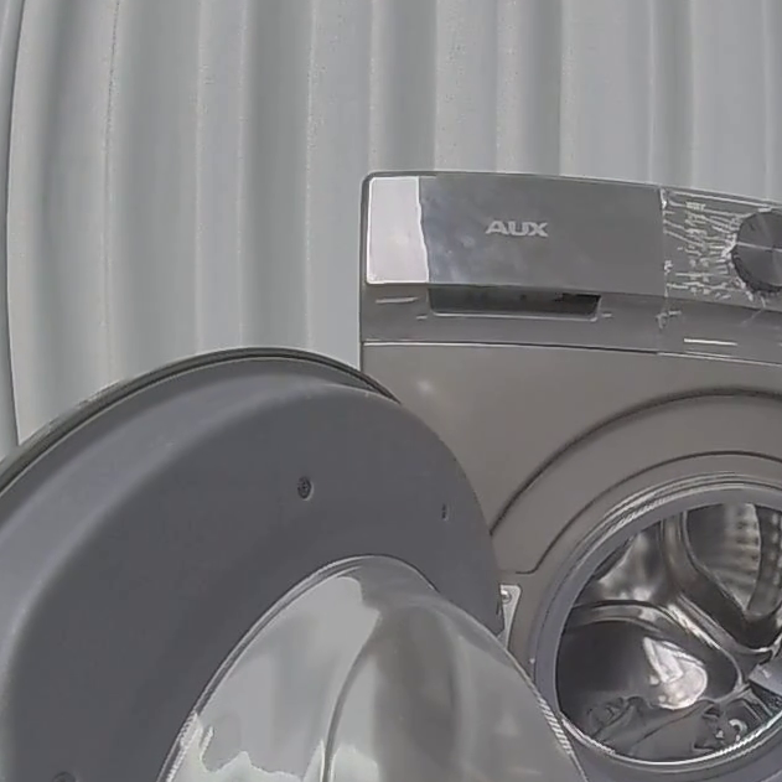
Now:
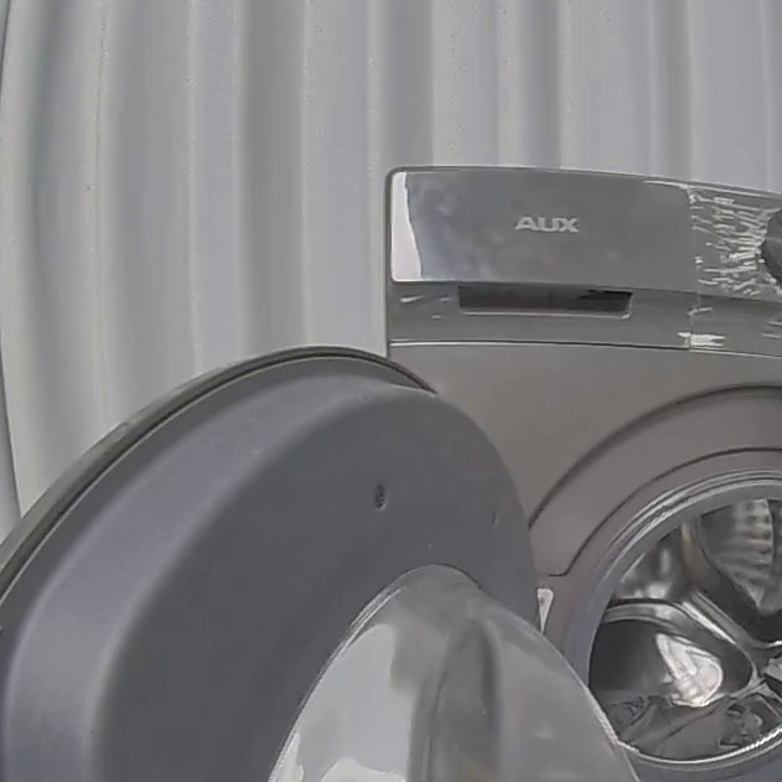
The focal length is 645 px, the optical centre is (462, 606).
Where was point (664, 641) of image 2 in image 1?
[650, 644]
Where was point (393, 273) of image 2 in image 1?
[367, 275]
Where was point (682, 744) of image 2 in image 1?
[657, 745]
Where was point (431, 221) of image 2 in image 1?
[404, 225]
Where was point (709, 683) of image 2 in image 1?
[695, 686]
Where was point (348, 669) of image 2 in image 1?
[268, 647]
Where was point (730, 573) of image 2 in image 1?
[717, 578]
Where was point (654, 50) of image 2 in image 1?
[657, 55]
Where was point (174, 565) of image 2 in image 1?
[84, 542]
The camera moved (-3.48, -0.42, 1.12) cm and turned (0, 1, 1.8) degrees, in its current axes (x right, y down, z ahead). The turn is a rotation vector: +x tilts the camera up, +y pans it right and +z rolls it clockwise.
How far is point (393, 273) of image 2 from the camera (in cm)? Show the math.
Same point in image 1: (367, 275)
Lens distortion: too large to triangulate
Depth by eye: about 40.7 cm
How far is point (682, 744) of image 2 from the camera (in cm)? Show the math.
Same point in image 1: (657, 745)
Lens distortion: too large to triangulate
Depth by eye: about 67.2 cm
